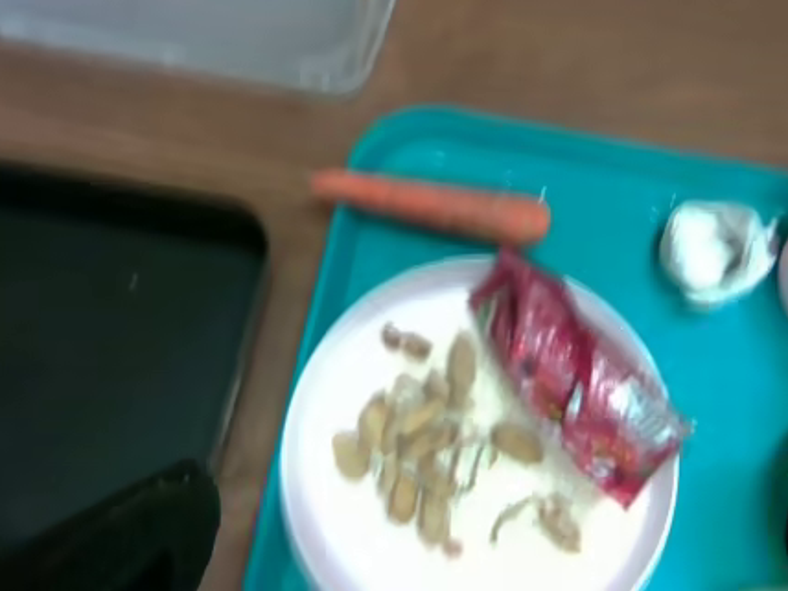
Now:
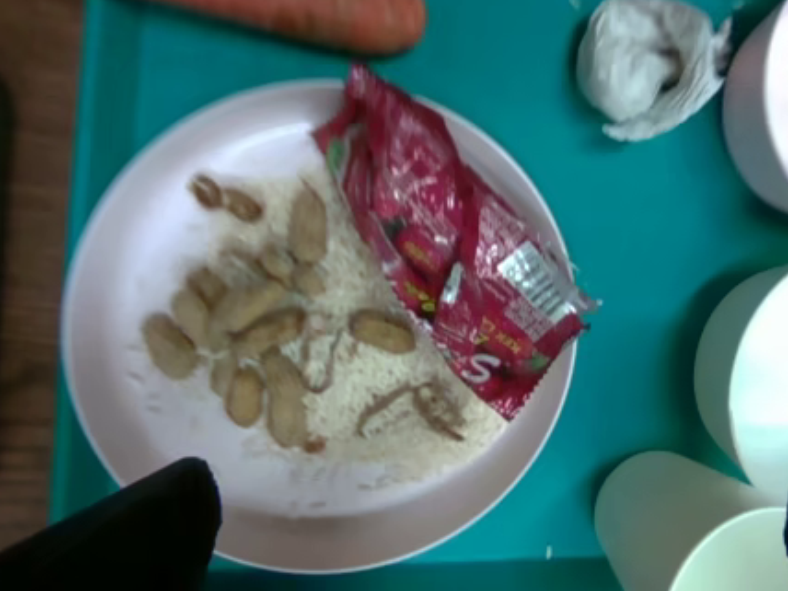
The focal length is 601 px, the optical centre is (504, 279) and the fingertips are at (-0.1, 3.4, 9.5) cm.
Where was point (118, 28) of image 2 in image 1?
[348, 232]
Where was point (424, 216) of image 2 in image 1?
[550, 354]
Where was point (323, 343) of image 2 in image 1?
[470, 450]
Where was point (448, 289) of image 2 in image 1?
[572, 404]
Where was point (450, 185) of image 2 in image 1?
[569, 332]
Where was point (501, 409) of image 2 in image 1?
[619, 499]
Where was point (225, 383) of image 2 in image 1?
[390, 483]
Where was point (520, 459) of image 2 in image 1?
[635, 569]
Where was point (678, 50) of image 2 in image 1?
[737, 237]
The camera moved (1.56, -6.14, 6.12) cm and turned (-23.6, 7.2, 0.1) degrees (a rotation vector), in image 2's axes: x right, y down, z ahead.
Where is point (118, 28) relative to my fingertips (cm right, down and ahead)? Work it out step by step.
Match in image 1: (348, 232)
Lens distortion: small
With the camera's turn undone = (348, 232) rotated by (23.6, -7.2, -0.1) degrees = (236, -51)
Disparity in x = 236 - 118 = 118 px
Pixels from centre = 236 - 504 = -268 px
Depth = (focal length * move right - pixels from centre * move ahead) / disparity = (601 * 1.56 - (-268) * 6.12) / 118 = (937.56 - (-1640.16)) / 118 = 2577.72 / 118 = 21.8 cm
Right of the camera ~ -14.2 cm
Down from the camera ~ -9.3 cm
From the fingertips = (right, down, depth) - fingertips = (-14.2, -9.3, 21.8) - (-0.1, 3.4, 9.5) = (-14.1, -12.7, 12.3) cm
Would the fingertips close on that exact spot? no
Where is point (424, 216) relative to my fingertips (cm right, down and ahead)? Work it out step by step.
Match in image 1: (550, 354)
Lens distortion: small
With the camera's turn undone = (550, 354) rotated by (23.6, -7.2, -0.1) degrees = (473, 101)
Disparity in y = 101 - 216 = -115 px
Pixels from centre = 101 - 279 = -178 px
Depth = (focal length * move down - pixels from centre * move ahead) / disparity = (601 * (-6.14) - (-178) * 6.12) / (-115) = (-3690.14 - (-1089.36)) / (-115) = -2600.78 / (-115) = 22.6 cm
Right of the camera = (x - centre x) * depth / focal length = (424 - 504) * 22.6 / 601 = -3.0 cm
Down from the camera = (y - centre y) * depth / focal length = (216 - 279) * 22.6 / 601 = -2.4 cm
From the fingertips = (right, down, depth) - fingertips = (-3.0, -2.4, 22.6) - (-0.1, 3.4, 9.5) = (-2.9, -5.8, 13.1) cm
Would the fingertips close on that exact spot? no
